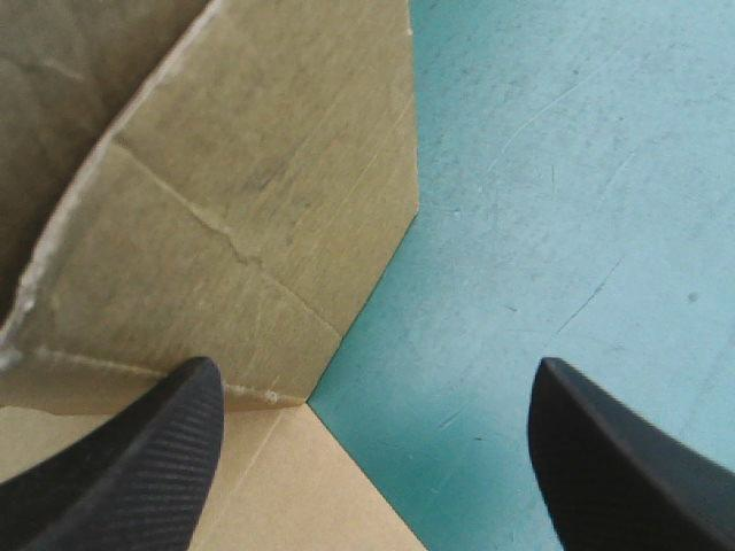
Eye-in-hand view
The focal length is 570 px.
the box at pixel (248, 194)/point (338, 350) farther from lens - Point (338, 350).
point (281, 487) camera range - 9 inches.
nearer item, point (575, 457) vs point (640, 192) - Point (575, 457).
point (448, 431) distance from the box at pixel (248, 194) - 6 inches.
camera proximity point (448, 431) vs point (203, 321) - Point (203, 321).
